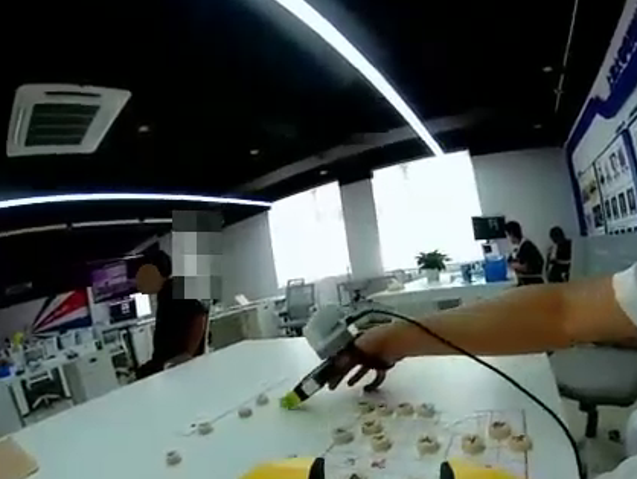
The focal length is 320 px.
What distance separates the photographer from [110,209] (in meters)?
4.708

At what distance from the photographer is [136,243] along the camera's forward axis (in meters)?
5.830

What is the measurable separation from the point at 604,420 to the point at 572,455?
4.606 feet

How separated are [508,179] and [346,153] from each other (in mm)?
2389

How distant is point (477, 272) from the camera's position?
2444 millimetres

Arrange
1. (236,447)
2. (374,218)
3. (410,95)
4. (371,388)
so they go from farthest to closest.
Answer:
(374,218) → (410,95) → (371,388) → (236,447)

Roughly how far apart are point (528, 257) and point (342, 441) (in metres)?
3.059

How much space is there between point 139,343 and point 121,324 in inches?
54.19

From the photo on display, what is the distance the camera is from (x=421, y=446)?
0.299m

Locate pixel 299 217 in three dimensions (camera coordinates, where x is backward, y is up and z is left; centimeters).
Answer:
(-598.7, 41.4, 35.5)

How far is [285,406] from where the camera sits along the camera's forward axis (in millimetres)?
515

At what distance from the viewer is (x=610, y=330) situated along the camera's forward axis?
0.879ft

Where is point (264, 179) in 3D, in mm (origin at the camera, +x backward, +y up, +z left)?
(-5209, 1006, 895)

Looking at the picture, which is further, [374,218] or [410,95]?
[374,218]

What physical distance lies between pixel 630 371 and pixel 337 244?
16.255 feet

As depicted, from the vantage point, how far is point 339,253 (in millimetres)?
5467

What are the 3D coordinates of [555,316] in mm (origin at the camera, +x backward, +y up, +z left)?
(-335, -87, -312)

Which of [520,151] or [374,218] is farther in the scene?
[374,218]

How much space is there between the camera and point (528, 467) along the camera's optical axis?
0.207 meters

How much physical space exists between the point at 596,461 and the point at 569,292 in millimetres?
1080

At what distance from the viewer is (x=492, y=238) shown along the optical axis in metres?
4.099

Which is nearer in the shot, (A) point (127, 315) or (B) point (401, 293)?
(B) point (401, 293)

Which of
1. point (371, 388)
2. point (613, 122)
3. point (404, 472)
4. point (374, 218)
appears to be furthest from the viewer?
point (374, 218)
